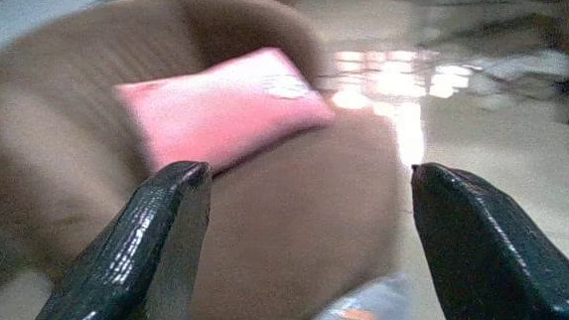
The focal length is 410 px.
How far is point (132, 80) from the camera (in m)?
0.878
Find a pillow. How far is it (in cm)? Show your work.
Location: (213, 115)
Edge pixels: (142, 134), (314, 91)
Apparent size = sqrt((314 - 142)^2 + (134 - 91)^2) = 177 px
Physical size: about 36.6 cm
Depth = focal length * physical size / apparent size = 410 * 36.6 / 177 = 84.8 cm
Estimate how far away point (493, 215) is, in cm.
7.2
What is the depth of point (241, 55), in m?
1.011
